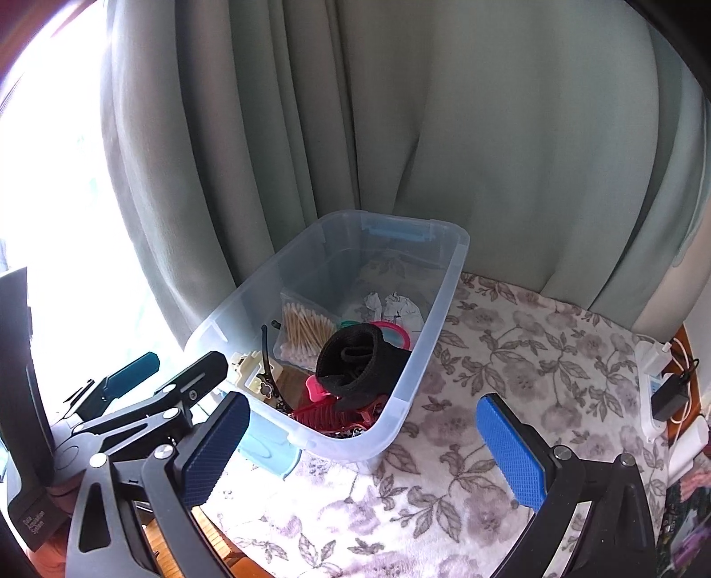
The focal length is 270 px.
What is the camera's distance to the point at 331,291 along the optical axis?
43.0 cm

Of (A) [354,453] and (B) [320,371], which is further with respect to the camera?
(B) [320,371]

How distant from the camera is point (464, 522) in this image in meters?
0.211

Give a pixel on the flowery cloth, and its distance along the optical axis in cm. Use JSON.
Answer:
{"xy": [511, 378], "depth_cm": 33.0}

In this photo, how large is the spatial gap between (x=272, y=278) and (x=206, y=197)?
0.403ft

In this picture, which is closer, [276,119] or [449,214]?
[276,119]

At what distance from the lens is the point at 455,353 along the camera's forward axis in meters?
0.376

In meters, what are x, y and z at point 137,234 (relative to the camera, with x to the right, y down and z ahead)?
(-0.197, -0.070, 0.176)

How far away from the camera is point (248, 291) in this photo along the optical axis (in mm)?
278

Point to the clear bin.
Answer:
(438, 285)

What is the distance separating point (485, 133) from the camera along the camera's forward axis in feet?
0.919

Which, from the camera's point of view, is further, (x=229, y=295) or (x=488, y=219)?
(x=488, y=219)

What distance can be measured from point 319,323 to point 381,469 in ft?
0.607

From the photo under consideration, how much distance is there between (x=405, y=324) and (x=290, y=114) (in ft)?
1.093

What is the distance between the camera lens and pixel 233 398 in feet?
0.304

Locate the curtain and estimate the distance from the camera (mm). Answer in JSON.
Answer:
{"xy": [489, 134], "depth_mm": 277}

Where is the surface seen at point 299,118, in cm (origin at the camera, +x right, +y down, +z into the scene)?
(-9.2, -29.8, 33.3)

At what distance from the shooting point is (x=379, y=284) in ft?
1.447

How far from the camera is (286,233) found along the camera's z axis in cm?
36.9

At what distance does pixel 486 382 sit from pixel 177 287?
1.256ft
